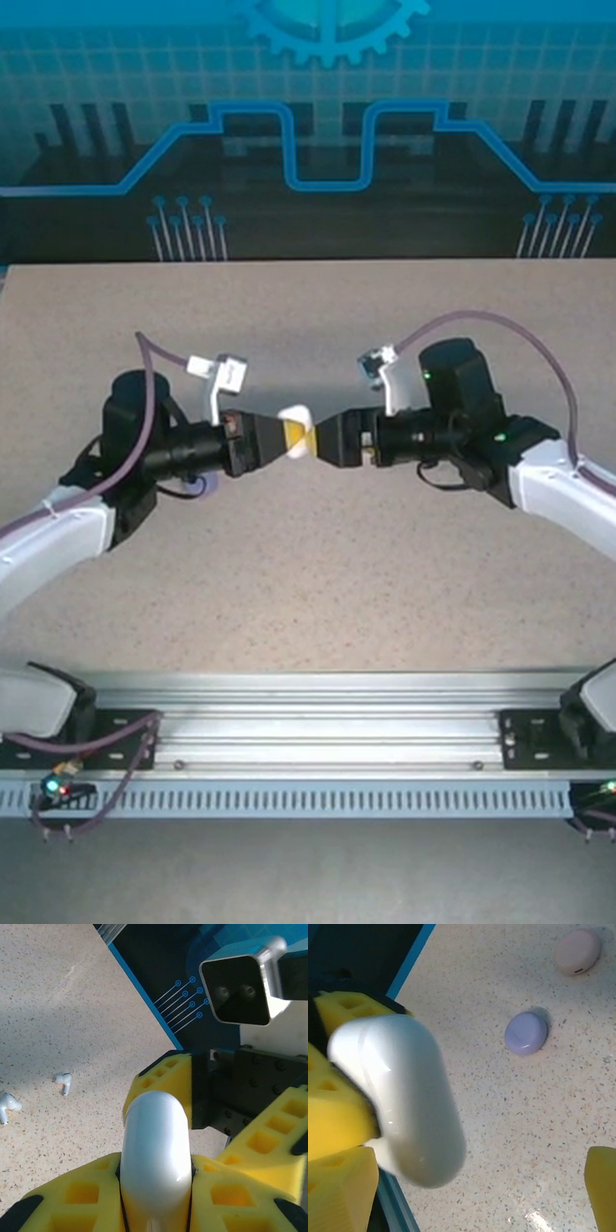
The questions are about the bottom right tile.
Q1. What's the matte purple pebble-shaped case located at (525, 1033)'s width, in centimeters?
A1. 4.7

Q2. Tell me the distance from the camera to the pinkish pebble-shaped case located at (577, 952). [centimeters]
A2. 30.7

Q3. depth from camera for the matte purple pebble-shaped case located at (525, 1033)
[centimeters]
A3. 32.0

